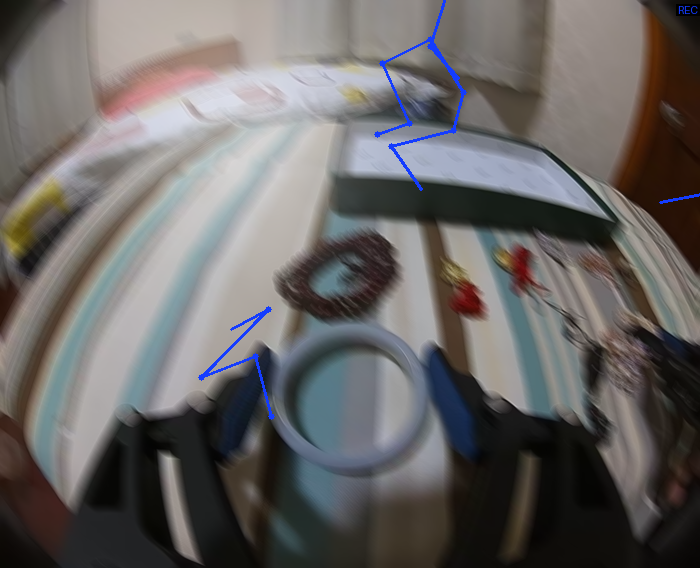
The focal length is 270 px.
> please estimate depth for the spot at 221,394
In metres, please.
0.076
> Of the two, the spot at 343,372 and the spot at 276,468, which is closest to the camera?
spot at 276,468
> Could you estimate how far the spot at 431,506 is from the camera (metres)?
0.081
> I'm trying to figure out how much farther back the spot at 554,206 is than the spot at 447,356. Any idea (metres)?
0.051
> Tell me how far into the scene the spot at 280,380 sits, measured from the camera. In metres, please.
0.113
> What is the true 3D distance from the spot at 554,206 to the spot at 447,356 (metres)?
0.177
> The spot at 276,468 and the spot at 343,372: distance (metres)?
0.057
